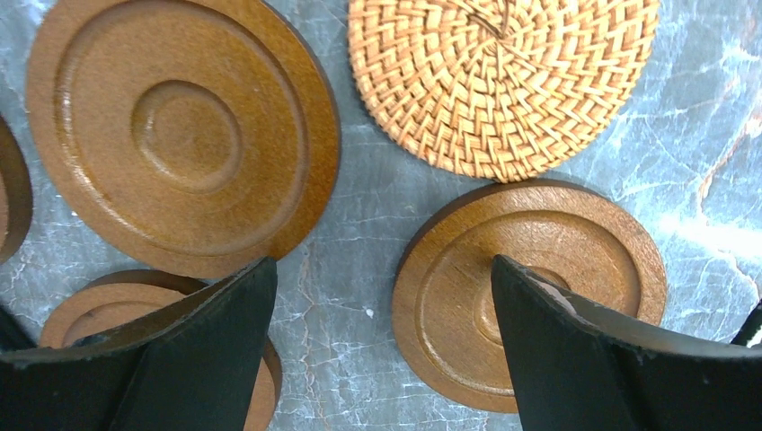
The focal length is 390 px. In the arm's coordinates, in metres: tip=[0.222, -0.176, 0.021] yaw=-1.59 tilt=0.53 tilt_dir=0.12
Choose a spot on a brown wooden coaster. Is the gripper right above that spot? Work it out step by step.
Brown wooden coaster: pixel (183, 118)
Spot straight below the gripper: (384, 250)
Offset right in the image ≈ -0.073 m
Offset up in the image ≈ 0.054 m
Image right, in the arm's axes = (cos(yaw), sin(yaw)) = (cos(-1.59), sin(-1.59)) = (-0.019, -1.000)
Image up, in the arm's axes = (-sin(yaw), cos(yaw)) = (1.000, -0.019)
Move = offset right × image right + offset up × image up = -0.073 × (-0.019, -1.000) + 0.054 × (1.000, -0.019) = (0.055, 0.072) m
New position = tip + move = (0.222, -0.176) + (0.055, 0.072) = (0.277, -0.104) m
Distance to move = √(0.055² + 0.072²) = 0.091 m
Lined up (within 0.02 m)? 0.091 ≥ 0.02, so no
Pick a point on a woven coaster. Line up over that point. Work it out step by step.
Woven coaster: pixel (496, 84)
Spot straight below the gripper: (384, 250)
Offset right in the image ≈ 0.038 m
Offset up in the image ≈ 0.065 m
Image right, in the arm's axes = (cos(yaw), sin(yaw)) = (cos(-1.59), sin(-1.59)) = (-0.019, -1.000)
Image up, in the arm's axes = (-sin(yaw), cos(yaw)) = (1.000, -0.019)
Move = offset right × image right + offset up × image up = 0.038 × (-0.019, -1.000) + 0.065 × (1.000, -0.019) = (0.064, -0.039) m
New position = tip + move = (0.222, -0.176) + (0.064, -0.039) = (0.286, -0.215) m
Distance to move = √(0.064² + (-0.039)²) = 0.075 m
Lined up before the move (within 0.02 m)? 0.075 ≥ 0.02, so no
